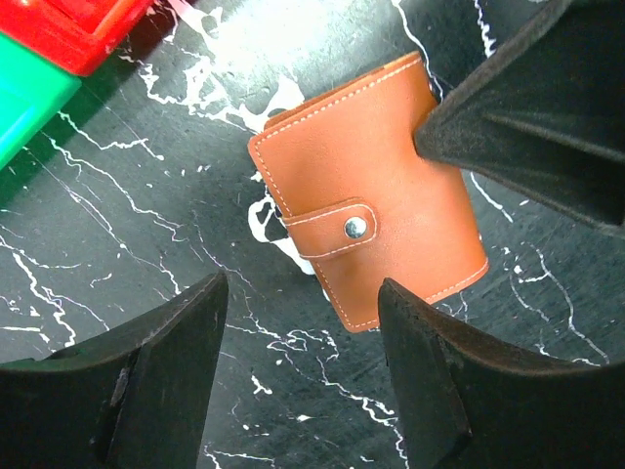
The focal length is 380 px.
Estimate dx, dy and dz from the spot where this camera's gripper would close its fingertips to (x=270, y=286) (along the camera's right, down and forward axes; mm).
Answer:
(-16, 6, 45)

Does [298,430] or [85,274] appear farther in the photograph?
[298,430]

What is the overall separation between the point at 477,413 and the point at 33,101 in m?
0.155

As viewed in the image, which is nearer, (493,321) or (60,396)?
(60,396)

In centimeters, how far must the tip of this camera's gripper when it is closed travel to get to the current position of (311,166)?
4.9

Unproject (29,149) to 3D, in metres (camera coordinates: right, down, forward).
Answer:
(-0.120, -0.038, 0.165)

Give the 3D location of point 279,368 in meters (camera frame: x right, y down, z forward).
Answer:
(-0.014, 0.073, 0.212)

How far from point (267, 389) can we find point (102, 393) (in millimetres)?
168

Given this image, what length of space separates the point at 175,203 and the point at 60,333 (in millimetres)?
96

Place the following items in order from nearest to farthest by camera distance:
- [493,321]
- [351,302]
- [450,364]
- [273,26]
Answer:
1. [450,364]
2. [273,26]
3. [351,302]
4. [493,321]

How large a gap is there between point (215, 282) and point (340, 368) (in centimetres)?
11.1

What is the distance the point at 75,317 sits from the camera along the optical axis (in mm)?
194

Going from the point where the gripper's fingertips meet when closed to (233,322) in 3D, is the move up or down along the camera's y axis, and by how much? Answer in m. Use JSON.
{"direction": "down", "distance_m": 0.026}

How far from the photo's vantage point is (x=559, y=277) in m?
0.201

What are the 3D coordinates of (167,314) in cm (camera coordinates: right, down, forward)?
(-3.7, 2.1, 10.2)

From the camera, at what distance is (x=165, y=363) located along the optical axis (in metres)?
0.087

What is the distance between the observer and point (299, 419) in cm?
22.5

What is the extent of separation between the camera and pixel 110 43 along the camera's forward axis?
12.7 cm

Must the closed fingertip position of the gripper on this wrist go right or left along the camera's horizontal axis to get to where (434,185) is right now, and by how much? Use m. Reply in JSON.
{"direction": "right", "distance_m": 0.056}

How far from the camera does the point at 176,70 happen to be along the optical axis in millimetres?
158

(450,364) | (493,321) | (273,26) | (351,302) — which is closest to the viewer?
(450,364)

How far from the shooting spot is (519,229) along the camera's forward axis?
19.1 centimetres

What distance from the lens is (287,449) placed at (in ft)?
0.765

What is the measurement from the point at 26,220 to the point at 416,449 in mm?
187

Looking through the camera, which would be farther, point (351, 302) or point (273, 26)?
point (351, 302)

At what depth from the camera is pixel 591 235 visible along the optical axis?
0.637ft

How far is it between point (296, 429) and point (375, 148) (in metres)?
0.171
